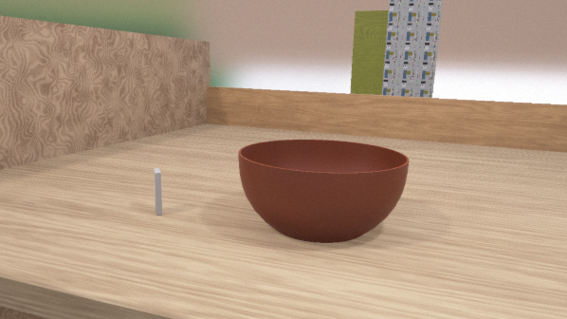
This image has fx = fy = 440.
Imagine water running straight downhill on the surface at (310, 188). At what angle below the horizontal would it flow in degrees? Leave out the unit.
86
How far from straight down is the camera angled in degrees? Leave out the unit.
78
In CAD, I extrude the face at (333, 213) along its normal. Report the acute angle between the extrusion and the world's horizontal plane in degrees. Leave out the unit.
20
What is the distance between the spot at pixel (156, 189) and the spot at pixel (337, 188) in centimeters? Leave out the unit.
21.4
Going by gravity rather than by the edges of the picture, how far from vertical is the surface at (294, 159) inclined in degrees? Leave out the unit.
10
